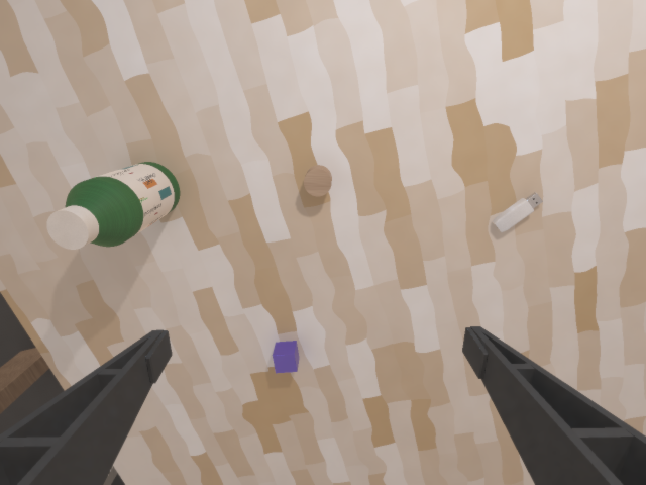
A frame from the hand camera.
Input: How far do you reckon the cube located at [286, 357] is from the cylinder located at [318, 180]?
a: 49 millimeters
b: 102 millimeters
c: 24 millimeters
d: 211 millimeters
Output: d: 211 millimeters
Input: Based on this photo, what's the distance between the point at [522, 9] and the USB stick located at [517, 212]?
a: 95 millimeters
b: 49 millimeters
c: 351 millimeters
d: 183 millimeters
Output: d: 183 millimeters
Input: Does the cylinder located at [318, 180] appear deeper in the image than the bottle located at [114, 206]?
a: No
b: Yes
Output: b: Yes
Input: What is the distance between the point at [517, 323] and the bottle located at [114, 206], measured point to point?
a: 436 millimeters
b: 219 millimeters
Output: a: 436 millimeters
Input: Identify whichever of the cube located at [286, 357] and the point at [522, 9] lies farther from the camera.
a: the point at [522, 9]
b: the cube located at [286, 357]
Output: b: the cube located at [286, 357]
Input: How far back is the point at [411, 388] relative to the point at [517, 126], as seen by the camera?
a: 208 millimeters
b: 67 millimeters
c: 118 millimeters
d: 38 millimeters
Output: c: 118 millimeters
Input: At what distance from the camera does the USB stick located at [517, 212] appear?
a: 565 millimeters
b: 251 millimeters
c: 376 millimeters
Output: c: 376 millimeters
